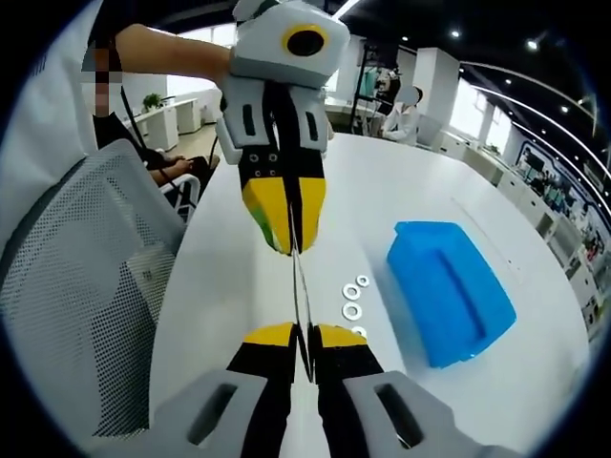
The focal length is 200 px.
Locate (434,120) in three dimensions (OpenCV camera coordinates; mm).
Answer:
(1450, -1285, 1689)

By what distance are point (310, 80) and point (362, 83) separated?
6.602 feet

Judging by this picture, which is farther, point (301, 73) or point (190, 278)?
point (190, 278)

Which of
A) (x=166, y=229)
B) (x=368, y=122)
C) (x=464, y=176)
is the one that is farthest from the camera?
(x=368, y=122)

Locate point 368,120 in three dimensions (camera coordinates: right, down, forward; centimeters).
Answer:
(71.5, -133.0, 203.4)

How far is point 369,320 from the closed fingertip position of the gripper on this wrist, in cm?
8.2

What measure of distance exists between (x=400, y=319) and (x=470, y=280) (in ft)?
0.41

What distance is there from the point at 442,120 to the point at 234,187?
15.109 ft

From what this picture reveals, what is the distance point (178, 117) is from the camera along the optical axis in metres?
2.90

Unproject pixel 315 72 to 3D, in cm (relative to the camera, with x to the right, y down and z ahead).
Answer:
(0.6, -11.6, 11.2)

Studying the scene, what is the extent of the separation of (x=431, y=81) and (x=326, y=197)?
13.968 feet

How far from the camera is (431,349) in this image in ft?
0.47

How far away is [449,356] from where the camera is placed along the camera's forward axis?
0.12 metres

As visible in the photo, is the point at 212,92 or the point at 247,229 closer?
the point at 247,229

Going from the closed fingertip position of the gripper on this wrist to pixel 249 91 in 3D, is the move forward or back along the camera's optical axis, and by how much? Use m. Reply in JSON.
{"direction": "back", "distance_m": 0.018}

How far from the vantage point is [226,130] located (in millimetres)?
103

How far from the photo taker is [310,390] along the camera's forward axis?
0.409 feet

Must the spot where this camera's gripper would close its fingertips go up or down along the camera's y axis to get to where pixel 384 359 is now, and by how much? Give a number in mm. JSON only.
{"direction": "down", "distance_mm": 52}

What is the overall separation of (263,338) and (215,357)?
93 millimetres

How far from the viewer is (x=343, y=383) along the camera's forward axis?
0.176 feet

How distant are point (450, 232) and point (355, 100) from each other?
1.87 meters

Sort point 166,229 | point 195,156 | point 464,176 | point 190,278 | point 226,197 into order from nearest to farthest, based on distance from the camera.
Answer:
point 190,278 → point 166,229 → point 226,197 → point 464,176 → point 195,156

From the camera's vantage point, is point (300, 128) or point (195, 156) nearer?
point (300, 128)

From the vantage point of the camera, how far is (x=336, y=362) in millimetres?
68

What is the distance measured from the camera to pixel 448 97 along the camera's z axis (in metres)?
2.66

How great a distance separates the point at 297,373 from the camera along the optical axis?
0.445 ft

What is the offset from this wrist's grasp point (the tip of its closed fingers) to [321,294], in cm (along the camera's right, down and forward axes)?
(1.0, -0.1, 7.2)
